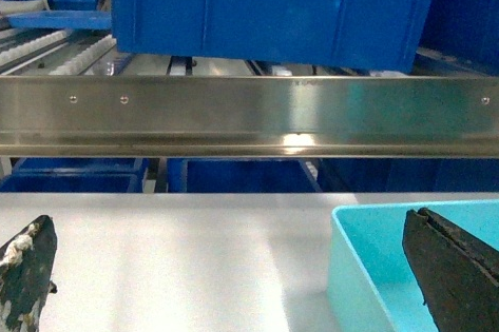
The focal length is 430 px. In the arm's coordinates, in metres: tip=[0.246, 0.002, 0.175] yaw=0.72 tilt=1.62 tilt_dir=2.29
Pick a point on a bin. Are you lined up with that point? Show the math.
Bin: at (367, 293)
Spot straight below the gripper: below the picture
Error right in the picture ≈ 0.120 m
Error up in the picture ≈ 0.144 m
Picture right, in the arm's axes = (cos(yaw), sin(yaw)) = (cos(0.72), sin(0.72)) = (0.752, 0.659)
Picture up, in the arm's axes = (-sin(yaw), cos(yaw)) = (-0.659, 0.752)
Move = error right * picture right + error up * picture up = 0.120 * (0.752, 0.659) + 0.144 * (-0.659, 0.752) = (-0.005, 0.187) m
New position = tip + move = (0.246, 0.002) + (-0.005, 0.187) = (0.241, 0.189) m
Distance to move = sqrt((-0.005)^2 + 0.187^2) = 0.187 m
Lined up (within 0.02 m)? 0.187 >= 0.02, so no
